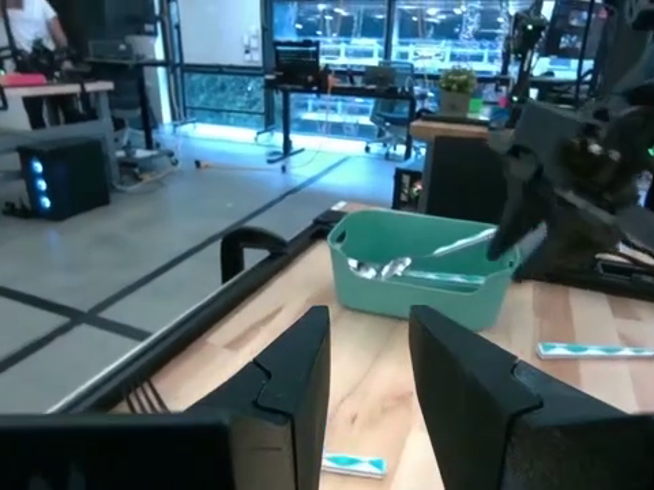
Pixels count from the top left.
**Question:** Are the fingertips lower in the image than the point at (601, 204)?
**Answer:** Yes.

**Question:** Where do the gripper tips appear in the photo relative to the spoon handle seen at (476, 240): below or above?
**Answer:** Below.

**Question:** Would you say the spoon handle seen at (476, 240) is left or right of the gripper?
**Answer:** Right.

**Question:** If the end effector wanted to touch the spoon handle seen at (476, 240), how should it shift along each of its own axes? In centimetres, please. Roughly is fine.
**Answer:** 16 cm to the right, 11 cm down and 40 cm forward.

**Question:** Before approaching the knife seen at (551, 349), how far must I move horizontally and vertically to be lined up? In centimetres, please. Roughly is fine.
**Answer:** 21 cm to the right and 19 cm down.

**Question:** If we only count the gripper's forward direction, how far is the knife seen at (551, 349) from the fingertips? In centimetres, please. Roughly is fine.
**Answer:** Around 28 cm.

